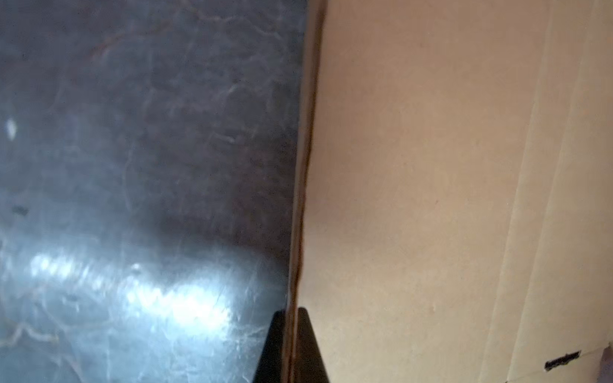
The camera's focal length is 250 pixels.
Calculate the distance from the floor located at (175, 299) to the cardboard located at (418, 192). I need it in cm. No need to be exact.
I get 13 centimeters.
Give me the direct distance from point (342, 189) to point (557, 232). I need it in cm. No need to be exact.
Roughly 18 centimeters in a straight line.
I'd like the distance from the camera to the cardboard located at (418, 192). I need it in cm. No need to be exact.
14 centimeters from the camera.
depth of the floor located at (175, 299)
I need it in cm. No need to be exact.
Its depth is about 11 centimeters.
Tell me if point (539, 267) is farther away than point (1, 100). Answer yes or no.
yes
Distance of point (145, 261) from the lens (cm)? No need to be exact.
It's about 10 centimeters away.
